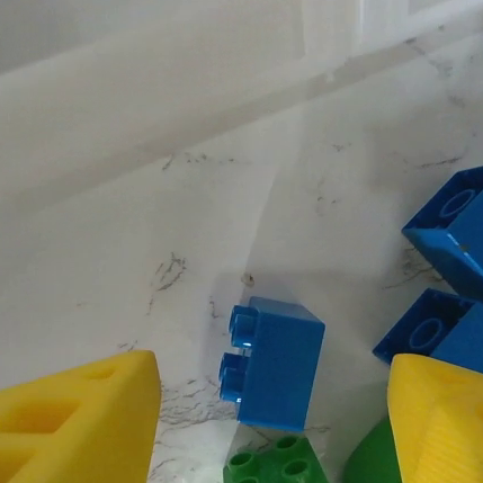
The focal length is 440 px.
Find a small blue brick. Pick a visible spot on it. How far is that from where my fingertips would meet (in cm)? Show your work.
Where the fingertips would meet: at (275, 375), depth ≈ 9.5 cm
Small blue brick: at (273, 358), depth ≈ 12.2 cm
Forward = object depth - fingertip depth = 12.2 - 9.5 = 2.7 cm
Right of the fingertips ≈ 0.0 cm
Down from the fingertips ≈ 0.4 cm
Total distance = √(forward² + right² + down²) = √(2.7² + 0.0² + 0.4²) = 2.7 cm
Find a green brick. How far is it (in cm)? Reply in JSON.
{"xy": [273, 482], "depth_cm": 13.4}
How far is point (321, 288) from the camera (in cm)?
15.6
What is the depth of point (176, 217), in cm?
14.9
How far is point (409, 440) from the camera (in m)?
0.083
